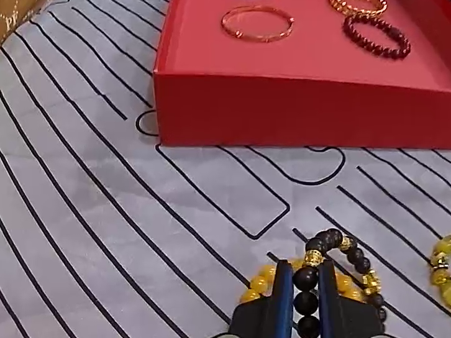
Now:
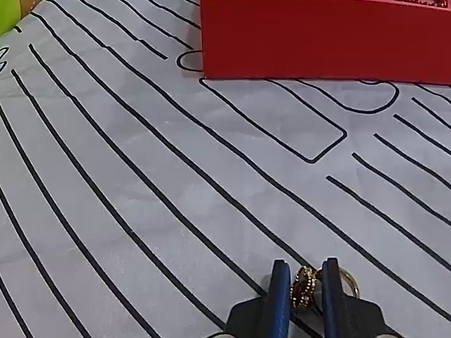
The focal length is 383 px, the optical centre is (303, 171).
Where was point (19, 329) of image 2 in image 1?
out of view
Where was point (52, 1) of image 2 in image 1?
[20, 37]
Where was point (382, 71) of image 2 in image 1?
[332, 136]
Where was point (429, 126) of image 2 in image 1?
[371, 197]
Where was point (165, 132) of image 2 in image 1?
[124, 203]
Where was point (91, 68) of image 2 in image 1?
[56, 125]
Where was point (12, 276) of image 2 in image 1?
out of view
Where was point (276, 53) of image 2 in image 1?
[227, 126]
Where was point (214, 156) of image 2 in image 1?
[167, 230]
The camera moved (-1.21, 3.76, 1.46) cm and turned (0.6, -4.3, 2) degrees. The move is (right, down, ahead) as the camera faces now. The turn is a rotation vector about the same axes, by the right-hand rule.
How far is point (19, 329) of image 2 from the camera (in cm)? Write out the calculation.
In image 1: out of view, so can't triangulate
Depth by eye: about 9.7 cm
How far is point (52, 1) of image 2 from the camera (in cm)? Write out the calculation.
In image 1: (20, 37)
Lens distortion: too large to triangulate
Depth by eye: about 23.1 cm
